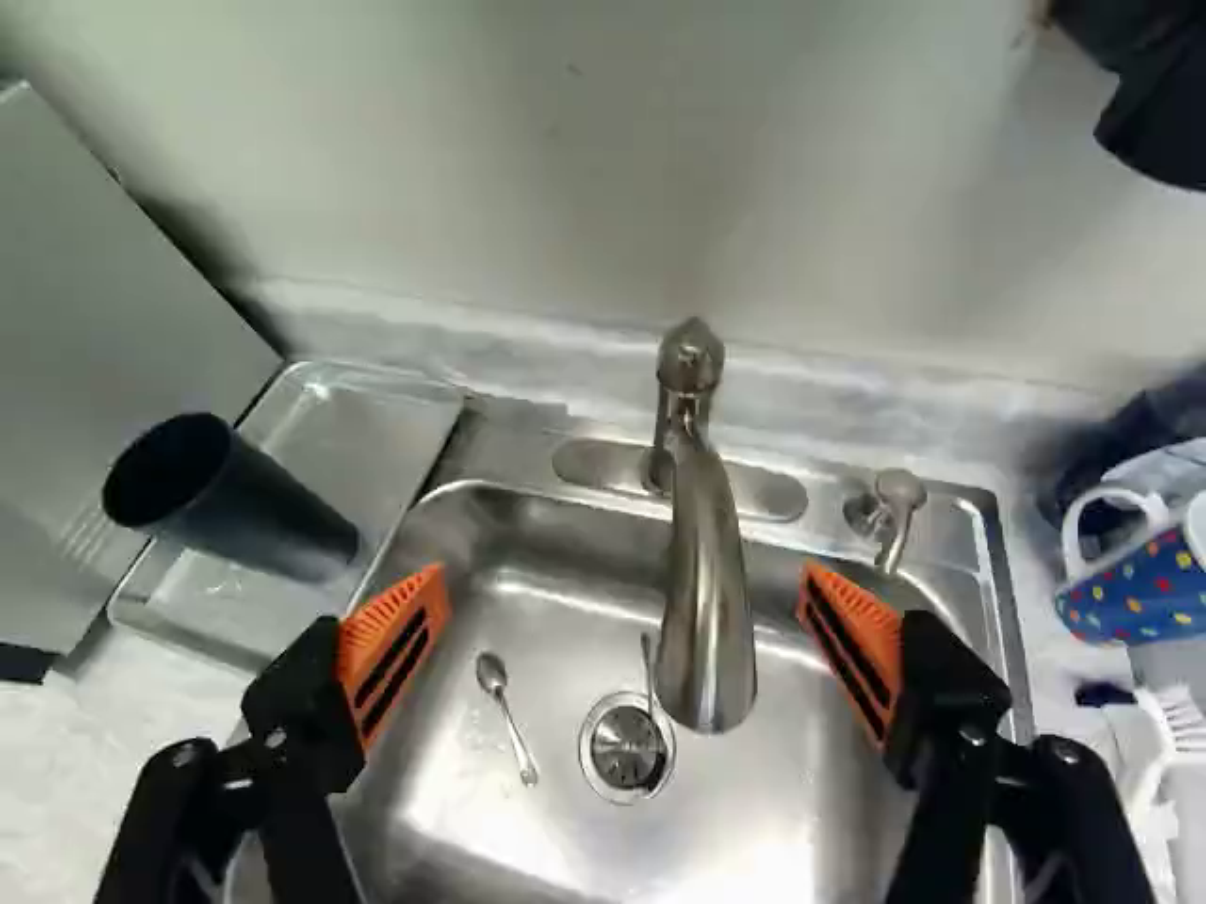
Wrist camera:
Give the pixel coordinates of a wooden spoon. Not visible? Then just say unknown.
unknown
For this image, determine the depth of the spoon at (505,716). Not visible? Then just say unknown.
Looks like 55.6 cm.
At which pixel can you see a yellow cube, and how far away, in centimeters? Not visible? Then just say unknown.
unknown
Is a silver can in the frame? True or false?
False
